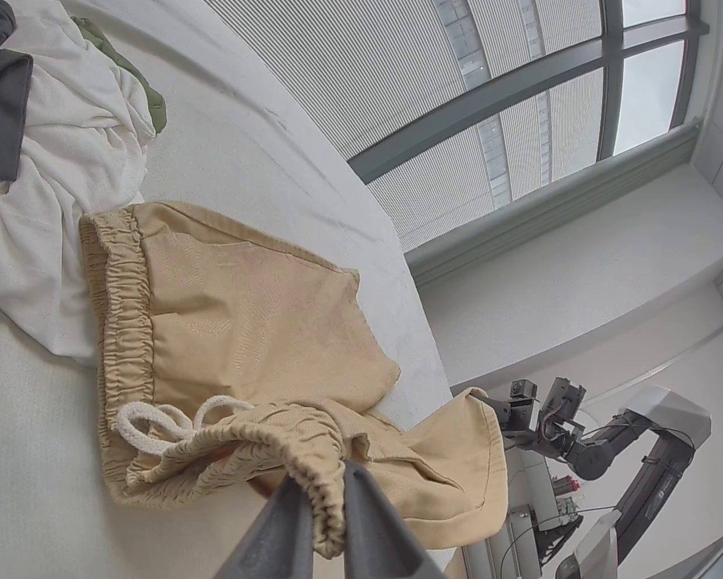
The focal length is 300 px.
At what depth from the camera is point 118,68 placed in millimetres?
171

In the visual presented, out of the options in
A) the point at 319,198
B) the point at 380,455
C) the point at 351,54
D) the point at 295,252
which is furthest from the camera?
the point at 351,54

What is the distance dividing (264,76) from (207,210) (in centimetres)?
73.0

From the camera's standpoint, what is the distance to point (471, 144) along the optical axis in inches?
56.58

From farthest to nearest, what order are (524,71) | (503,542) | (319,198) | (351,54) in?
(503,542), (524,71), (351,54), (319,198)

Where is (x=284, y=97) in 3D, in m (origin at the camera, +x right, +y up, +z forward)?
(-0.219, 0.591, 0.801)

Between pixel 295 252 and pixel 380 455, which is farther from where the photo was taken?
pixel 295 252

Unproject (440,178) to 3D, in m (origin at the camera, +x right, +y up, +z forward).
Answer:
(0.441, 0.608, 1.585)

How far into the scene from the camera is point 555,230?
1.979 meters

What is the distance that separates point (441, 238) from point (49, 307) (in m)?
1.946

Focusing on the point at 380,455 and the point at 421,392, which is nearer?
the point at 380,455

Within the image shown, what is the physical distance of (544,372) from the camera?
2.203m

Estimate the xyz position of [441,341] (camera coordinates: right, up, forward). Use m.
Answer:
(0.576, -0.367, 2.082)

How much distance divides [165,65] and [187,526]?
0.524 meters

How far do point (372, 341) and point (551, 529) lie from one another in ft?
7.777

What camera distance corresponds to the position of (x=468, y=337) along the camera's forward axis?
201.9 cm

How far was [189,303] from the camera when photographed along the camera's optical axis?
0.177m

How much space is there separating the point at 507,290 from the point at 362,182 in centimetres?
129.7

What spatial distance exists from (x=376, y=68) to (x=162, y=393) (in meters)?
1.388

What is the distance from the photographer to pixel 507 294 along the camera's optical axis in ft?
6.550

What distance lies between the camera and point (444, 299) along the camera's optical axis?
2168 millimetres

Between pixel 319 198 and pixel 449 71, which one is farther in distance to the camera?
pixel 449 71

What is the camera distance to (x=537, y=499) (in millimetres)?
1731
